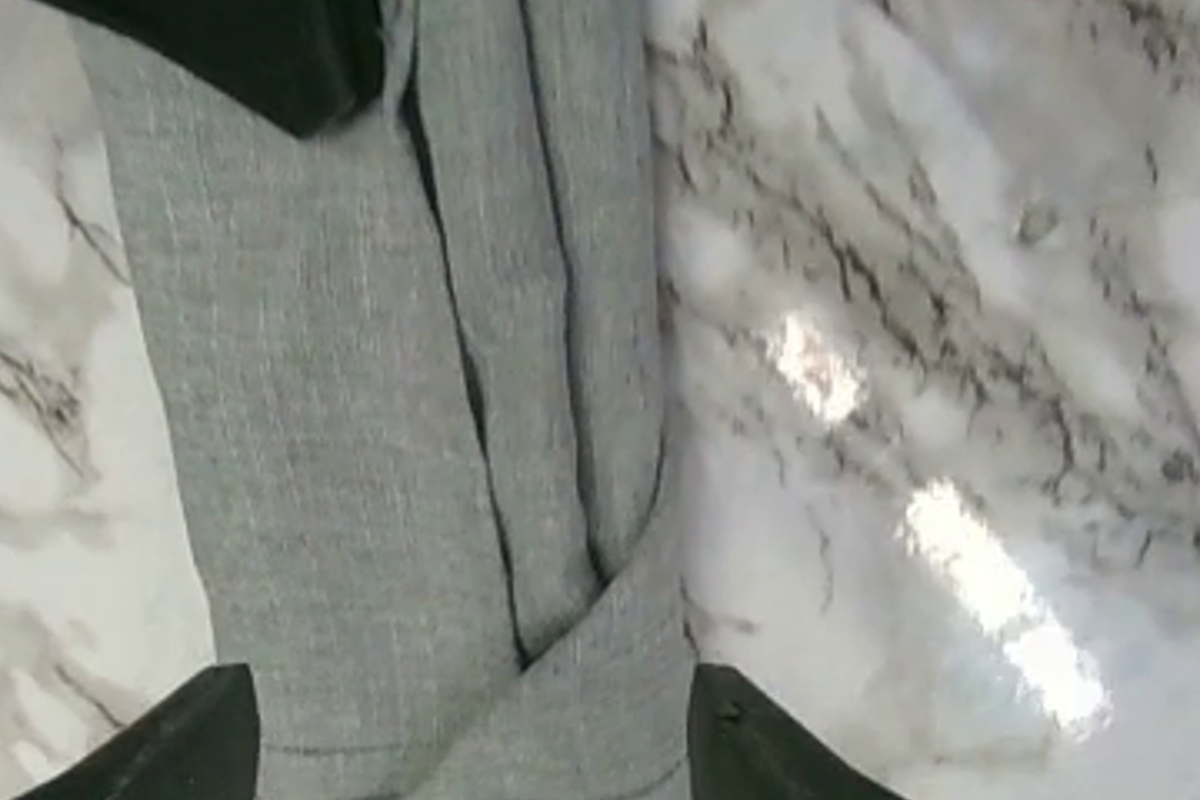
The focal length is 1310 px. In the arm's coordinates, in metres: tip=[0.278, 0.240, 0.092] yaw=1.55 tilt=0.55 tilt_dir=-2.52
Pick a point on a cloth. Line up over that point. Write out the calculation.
Cloth: pixel (405, 308)
Spot straight below the gripper: (619, 486)
Error right in the image ≈ -0.034 m
Error up in the image ≈ 0.025 m
Image right, in the arm's axes = (cos(yaw), sin(yaw)) = (cos(1.55), sin(1.55)) = (0.021, 1.000)
Image up, in the arm's axes = (-sin(yaw), cos(yaw)) = (-1.000, 0.021)
Move = error right * image right + error up * image up = -0.034 * (0.021, 1.000) + 0.025 * (-1.000, 0.021) = (-0.026, -0.033) m
New position = tip + move = (0.278, 0.240) + (-0.026, -0.033) = (0.252, 0.207) m
Length of the move = sqrt((-0.026)^2 + (-0.033)^2) = 0.042 m
Lined up already (within 0.02 m)? 0.042 >= 0.02, so no
